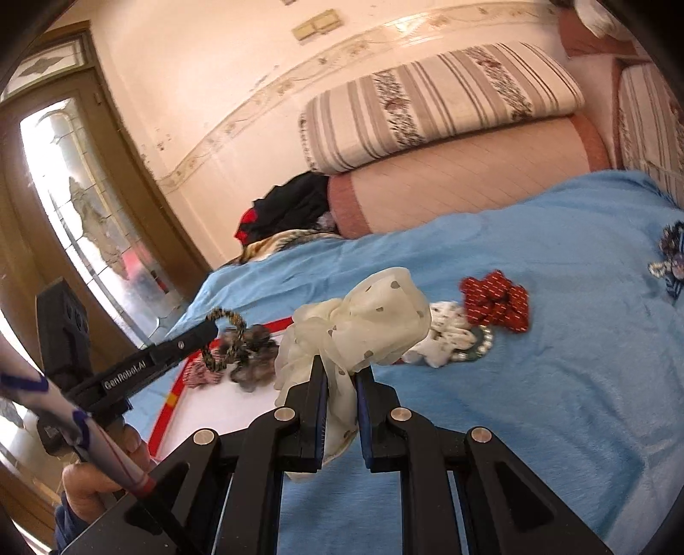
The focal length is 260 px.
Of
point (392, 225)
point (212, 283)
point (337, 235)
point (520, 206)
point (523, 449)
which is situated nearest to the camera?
point (523, 449)

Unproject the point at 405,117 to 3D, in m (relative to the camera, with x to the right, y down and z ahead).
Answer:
(0.147, -0.389, 0.465)

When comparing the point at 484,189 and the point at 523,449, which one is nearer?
the point at 523,449

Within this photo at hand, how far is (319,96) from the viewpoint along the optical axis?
23.63 inches

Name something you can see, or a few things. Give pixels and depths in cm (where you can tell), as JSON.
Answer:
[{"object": "cream dotted scrunchie", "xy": [364, 325]}, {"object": "red scrunchie", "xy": [496, 303], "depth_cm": 24.6}]

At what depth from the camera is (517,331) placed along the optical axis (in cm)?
24.1

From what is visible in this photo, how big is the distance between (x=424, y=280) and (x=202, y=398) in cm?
41.2

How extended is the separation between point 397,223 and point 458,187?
176 mm

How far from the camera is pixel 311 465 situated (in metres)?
0.065

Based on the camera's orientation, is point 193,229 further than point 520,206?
Yes

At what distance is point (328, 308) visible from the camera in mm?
142

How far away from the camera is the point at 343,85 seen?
571mm

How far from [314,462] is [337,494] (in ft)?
0.599

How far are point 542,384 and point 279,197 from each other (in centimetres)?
87.9

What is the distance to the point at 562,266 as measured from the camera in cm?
26.3

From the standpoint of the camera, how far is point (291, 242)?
29.64 inches

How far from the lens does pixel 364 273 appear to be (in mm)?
468

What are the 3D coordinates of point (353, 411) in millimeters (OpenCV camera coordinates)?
(7, 52, 109)
